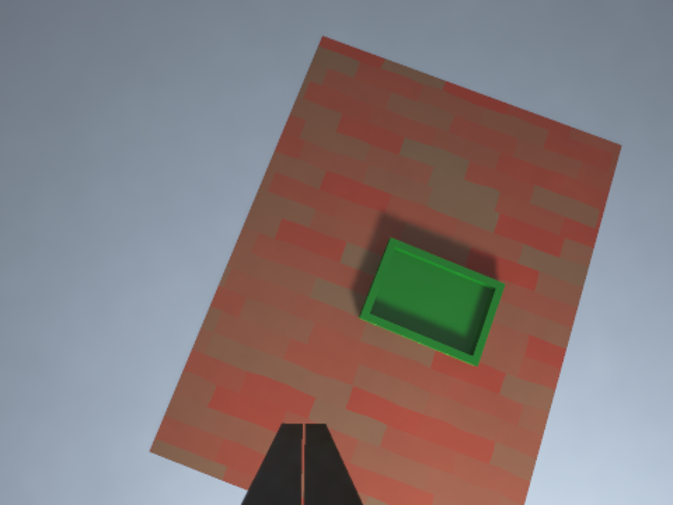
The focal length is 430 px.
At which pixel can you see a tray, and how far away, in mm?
(432,302), 387 mm

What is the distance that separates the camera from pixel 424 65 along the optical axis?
1.402 feet

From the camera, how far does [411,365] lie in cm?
38.0

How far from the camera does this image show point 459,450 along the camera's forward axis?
37.2 centimetres

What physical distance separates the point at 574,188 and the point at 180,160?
36.8cm

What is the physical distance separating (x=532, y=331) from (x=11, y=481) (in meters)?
0.45

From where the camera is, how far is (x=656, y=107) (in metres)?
0.44

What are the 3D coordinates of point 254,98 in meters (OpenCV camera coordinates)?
(-0.078, -0.145, 0.407)

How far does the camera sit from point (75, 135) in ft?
1.27

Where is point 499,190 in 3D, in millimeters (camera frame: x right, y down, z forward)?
(151, -58, 413)

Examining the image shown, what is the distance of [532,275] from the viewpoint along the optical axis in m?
0.40

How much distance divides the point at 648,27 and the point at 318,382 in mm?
479

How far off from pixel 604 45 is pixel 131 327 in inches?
20.72

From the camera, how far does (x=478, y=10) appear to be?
442mm

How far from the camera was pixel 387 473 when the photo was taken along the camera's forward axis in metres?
0.36
